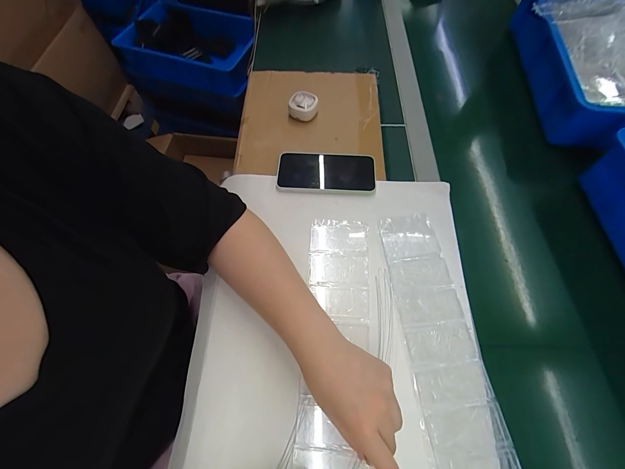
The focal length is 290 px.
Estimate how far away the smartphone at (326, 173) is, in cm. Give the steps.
Edge pixels: (277, 173), (375, 176)
True size parallel to the image plane ~ 15.8 cm
Size in pixels = sqrt((375 - 277)**2 + (176 - 173)**2) = 98 px
Distance = focal length * true size / size in pixels = 290 * 15.8 / 98 = 46.8 cm
